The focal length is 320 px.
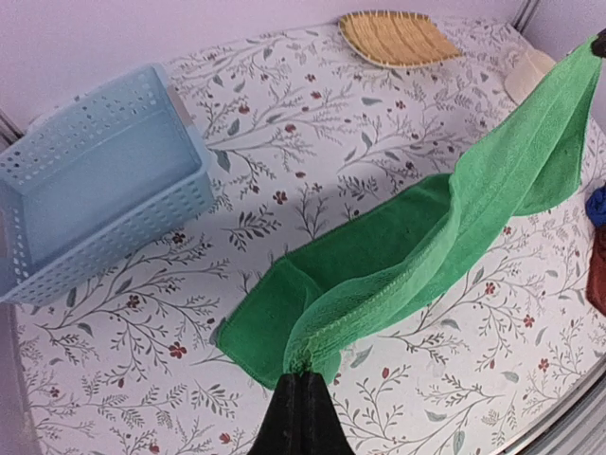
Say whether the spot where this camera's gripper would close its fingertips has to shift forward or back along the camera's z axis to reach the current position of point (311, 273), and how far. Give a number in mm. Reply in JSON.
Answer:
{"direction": "forward", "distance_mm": 241}

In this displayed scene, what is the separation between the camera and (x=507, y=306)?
0.327 meters

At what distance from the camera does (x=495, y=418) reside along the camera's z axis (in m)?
0.275

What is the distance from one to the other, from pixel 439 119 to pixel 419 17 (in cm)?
25.1

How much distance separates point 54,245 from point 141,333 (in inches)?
7.03

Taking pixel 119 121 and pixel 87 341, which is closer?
pixel 87 341

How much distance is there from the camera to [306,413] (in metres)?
0.072

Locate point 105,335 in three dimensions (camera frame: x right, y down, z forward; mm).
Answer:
(-219, 126, 304)

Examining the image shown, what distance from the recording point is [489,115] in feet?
1.466

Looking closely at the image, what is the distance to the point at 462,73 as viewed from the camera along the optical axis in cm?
48.5

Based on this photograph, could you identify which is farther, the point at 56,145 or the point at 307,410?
the point at 56,145

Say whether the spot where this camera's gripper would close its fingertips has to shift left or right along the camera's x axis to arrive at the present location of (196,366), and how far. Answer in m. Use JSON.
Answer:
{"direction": "left", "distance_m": 0.107}

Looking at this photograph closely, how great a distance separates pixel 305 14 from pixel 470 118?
333 millimetres

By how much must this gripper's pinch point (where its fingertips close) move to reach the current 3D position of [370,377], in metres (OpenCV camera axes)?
(0.072, 0.106, 0.205)

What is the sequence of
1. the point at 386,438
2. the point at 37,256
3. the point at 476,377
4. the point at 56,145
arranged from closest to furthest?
the point at 386,438
the point at 476,377
the point at 37,256
the point at 56,145

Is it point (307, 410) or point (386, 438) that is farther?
point (386, 438)

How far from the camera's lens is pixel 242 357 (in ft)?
0.989

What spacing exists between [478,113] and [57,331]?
676 millimetres

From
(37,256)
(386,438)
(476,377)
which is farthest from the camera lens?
(37,256)

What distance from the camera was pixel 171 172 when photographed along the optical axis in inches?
15.12

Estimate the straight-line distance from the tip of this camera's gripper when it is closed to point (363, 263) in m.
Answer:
0.251

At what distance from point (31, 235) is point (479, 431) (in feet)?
2.032

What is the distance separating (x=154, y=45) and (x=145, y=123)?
0.151 m

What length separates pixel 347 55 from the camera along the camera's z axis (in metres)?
0.485

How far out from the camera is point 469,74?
0.486 metres

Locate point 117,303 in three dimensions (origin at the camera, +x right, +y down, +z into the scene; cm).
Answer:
(-20.7, 9.1, 31.9)

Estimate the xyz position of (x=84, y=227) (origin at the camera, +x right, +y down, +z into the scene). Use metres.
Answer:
(-0.276, 0.006, 0.352)
